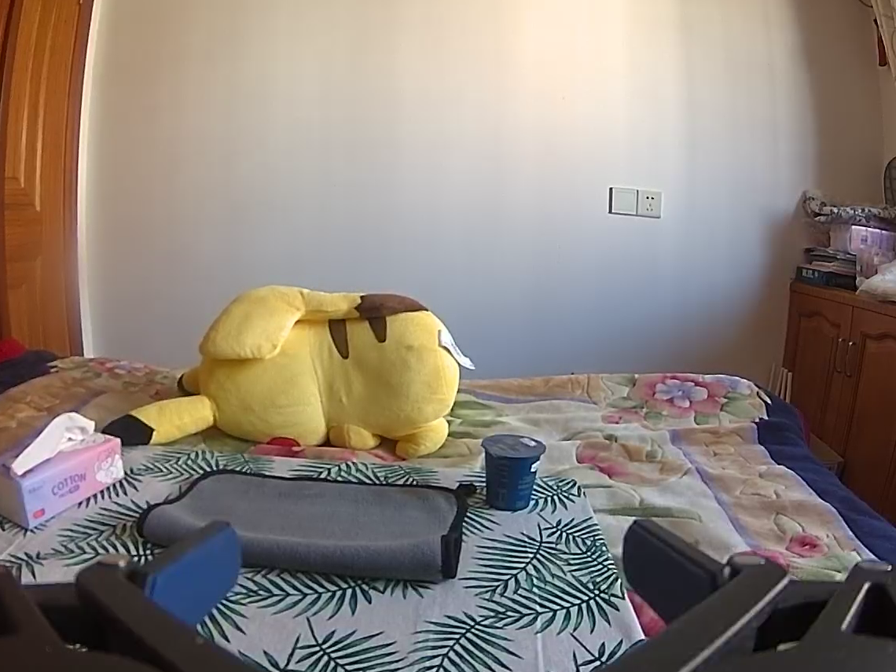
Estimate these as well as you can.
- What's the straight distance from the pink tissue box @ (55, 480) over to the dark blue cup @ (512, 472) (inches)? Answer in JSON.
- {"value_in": 19.0}
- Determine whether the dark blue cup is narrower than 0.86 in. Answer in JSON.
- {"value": false}
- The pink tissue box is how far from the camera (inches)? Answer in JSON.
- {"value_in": 19.9}
